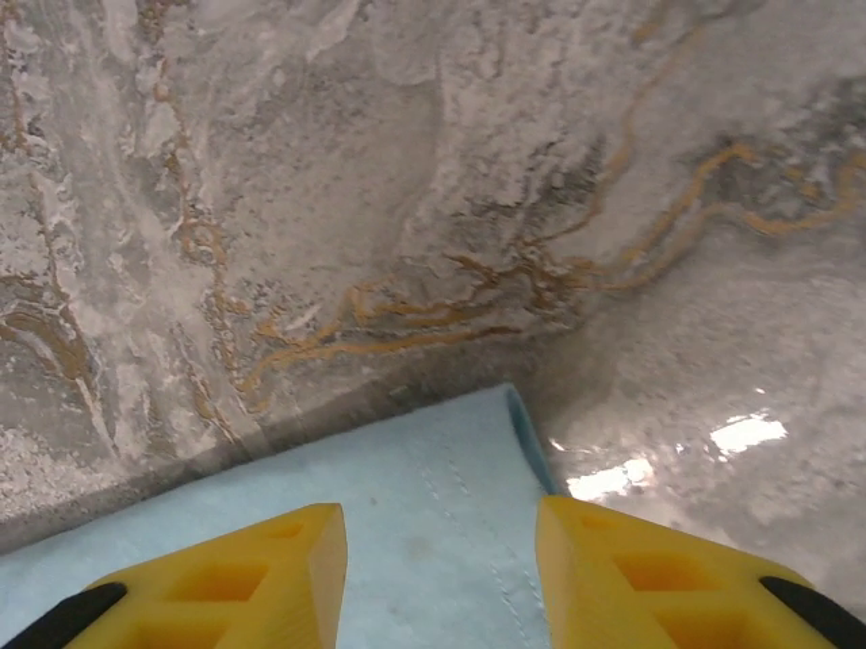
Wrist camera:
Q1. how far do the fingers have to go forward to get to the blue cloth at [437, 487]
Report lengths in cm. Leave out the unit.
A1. 2.2

